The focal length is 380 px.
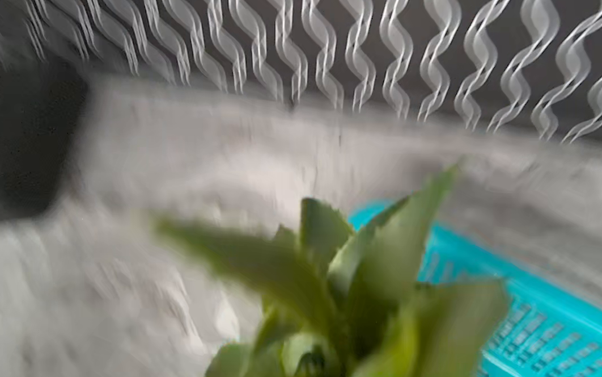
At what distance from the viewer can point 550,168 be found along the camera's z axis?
361 mm

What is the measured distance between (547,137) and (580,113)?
0.133 feet

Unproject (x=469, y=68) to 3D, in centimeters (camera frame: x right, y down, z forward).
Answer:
(17.4, -11.5, 36.2)

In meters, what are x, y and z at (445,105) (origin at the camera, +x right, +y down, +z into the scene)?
(0.168, -0.090, 0.414)

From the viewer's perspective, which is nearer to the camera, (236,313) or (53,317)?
(236,313)

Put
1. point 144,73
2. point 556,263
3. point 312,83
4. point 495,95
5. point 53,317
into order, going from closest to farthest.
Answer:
point 556,263 → point 495,95 → point 53,317 → point 312,83 → point 144,73

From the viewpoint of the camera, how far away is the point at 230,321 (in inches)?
14.66

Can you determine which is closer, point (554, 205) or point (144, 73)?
point (554, 205)

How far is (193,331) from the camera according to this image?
0.377 m

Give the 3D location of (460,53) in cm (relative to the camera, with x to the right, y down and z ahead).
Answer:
(16.0, -12.7, 35.3)

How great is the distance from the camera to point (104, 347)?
0.390 meters

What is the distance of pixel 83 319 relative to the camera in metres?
0.406

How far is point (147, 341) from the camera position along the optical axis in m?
0.382

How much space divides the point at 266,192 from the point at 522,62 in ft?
0.945

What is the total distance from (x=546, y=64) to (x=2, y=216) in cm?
55.0

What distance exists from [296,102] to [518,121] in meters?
0.260

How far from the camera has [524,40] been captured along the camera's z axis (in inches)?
12.32

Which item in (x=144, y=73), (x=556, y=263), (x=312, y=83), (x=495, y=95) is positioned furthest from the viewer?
(x=144, y=73)

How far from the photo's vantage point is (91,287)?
41.9 centimetres

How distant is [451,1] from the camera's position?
0.317 meters

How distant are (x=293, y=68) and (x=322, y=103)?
5.1 cm

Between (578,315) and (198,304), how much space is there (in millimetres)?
315

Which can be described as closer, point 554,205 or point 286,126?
point 554,205
